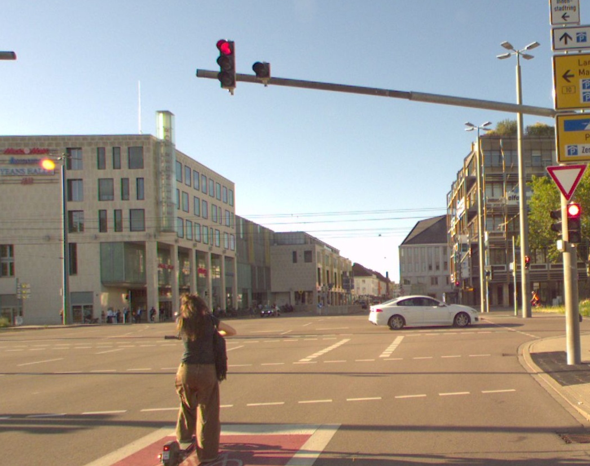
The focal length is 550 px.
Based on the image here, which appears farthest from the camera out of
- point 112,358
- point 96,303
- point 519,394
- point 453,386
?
point 96,303

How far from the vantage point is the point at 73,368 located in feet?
45.8

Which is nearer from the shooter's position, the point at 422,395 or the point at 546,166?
the point at 422,395

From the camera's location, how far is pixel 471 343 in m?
15.3

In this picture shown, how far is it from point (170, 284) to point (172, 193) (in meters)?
14.8

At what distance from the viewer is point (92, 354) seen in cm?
1822

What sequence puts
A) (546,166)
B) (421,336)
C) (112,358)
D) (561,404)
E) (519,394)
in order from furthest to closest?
(421,336) → (112,358) → (546,166) → (519,394) → (561,404)

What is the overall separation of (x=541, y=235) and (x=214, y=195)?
49.2 metres

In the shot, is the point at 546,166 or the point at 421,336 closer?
the point at 546,166

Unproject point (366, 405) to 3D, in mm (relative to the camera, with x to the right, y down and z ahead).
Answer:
(1003, 2356, 7418)

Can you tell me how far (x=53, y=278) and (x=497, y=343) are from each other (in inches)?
2494

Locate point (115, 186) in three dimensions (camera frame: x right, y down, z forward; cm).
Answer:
(-1872, -475, 6991)

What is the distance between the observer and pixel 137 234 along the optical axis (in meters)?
68.8

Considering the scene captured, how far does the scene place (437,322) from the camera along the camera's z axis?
23.0 metres

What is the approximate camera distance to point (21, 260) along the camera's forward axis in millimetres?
70667

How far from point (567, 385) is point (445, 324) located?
51.2 ft

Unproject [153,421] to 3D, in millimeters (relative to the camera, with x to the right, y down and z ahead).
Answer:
(-1650, 2312, 7253)

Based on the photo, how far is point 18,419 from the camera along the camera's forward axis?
796 centimetres

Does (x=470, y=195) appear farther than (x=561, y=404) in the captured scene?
Yes

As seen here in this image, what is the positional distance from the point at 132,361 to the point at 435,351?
25.0 ft

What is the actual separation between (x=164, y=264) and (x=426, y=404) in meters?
73.3

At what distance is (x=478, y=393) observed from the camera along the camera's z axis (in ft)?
25.3

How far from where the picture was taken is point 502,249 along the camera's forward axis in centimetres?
6286
